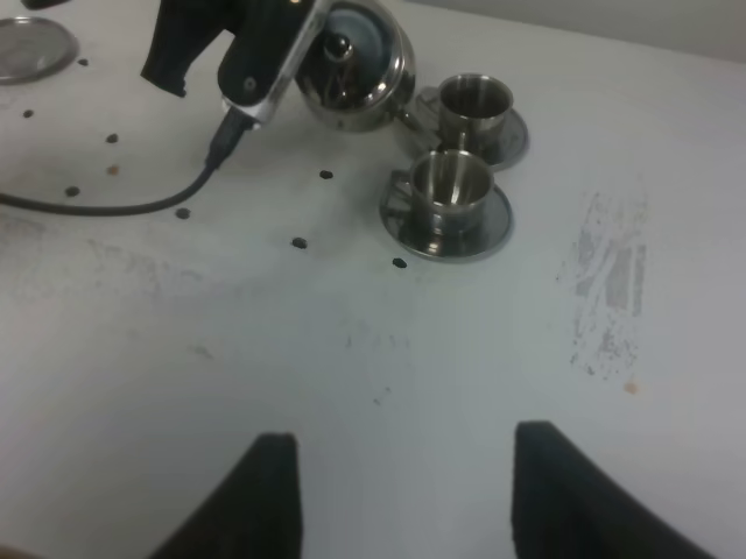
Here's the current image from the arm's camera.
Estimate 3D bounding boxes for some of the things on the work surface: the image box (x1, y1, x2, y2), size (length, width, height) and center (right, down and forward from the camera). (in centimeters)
metal saucer: [379, 171, 514, 262]; [9.6, 6.7, 1.7]; [5.3, -4.0, 50.8] cm

